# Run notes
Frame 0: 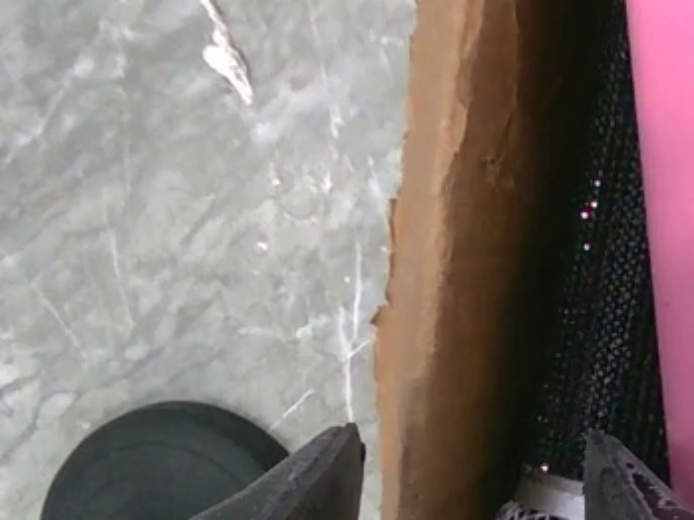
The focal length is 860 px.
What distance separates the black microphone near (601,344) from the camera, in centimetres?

Approximately 15.4 cm.

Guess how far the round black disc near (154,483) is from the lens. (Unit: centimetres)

I'd say 31.1 cm.

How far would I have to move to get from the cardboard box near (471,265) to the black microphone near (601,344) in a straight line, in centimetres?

They're about 2.8 cm apart.

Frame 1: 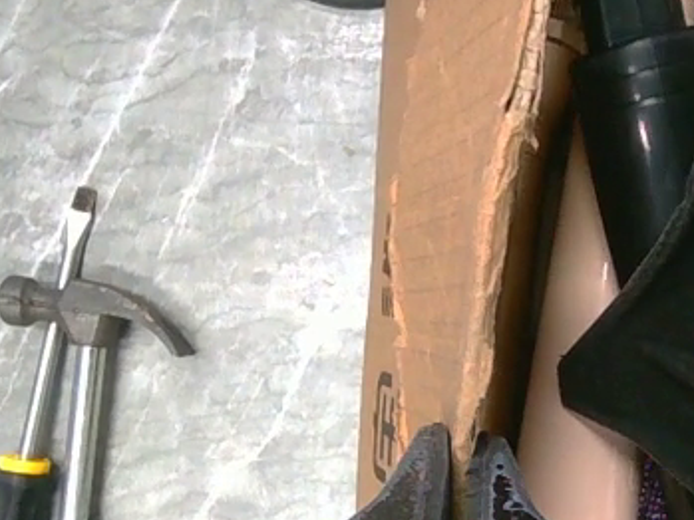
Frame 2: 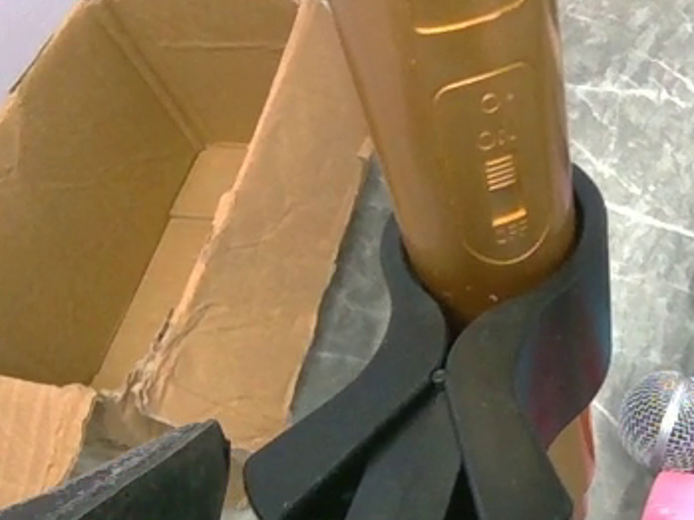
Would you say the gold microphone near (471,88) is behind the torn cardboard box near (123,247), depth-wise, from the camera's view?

Nope.

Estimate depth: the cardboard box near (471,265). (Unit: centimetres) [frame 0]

Looks like 15.6 cm.

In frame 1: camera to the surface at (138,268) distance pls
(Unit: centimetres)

33.3 cm or so.

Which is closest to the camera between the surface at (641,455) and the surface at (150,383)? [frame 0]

The surface at (641,455) is closest.

